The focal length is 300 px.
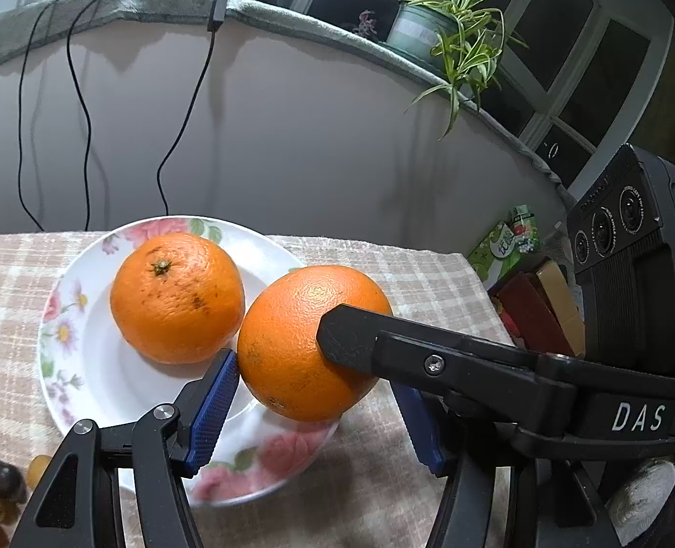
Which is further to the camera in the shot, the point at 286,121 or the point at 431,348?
the point at 286,121

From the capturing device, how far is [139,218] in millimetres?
367

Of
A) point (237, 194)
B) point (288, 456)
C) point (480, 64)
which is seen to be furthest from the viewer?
point (237, 194)

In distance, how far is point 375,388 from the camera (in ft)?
0.66

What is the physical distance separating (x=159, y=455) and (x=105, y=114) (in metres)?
0.38

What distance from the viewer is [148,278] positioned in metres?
0.11

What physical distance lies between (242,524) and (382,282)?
23.3cm

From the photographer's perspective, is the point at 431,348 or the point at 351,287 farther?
the point at 351,287

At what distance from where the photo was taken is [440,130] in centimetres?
42.7

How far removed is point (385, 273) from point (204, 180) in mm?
277

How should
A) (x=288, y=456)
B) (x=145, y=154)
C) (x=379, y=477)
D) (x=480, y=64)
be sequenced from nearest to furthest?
1. (x=288, y=456)
2. (x=379, y=477)
3. (x=480, y=64)
4. (x=145, y=154)

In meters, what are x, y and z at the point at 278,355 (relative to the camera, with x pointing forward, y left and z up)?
(0.098, 0.020, -0.028)

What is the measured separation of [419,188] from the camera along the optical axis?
519mm

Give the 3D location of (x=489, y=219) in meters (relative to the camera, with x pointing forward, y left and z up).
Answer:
(0.676, -0.392, 0.138)

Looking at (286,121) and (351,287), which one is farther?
(286,121)

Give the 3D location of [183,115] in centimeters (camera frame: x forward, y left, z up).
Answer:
(28.4, 18.2, 19.4)

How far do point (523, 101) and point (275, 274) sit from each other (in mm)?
1896

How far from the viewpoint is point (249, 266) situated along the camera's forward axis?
0.20m

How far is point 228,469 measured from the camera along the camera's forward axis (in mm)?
107

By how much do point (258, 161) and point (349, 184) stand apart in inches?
6.13

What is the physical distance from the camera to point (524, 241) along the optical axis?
626 mm

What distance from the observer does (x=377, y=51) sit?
0.965 ft

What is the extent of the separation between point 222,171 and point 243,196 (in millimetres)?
55
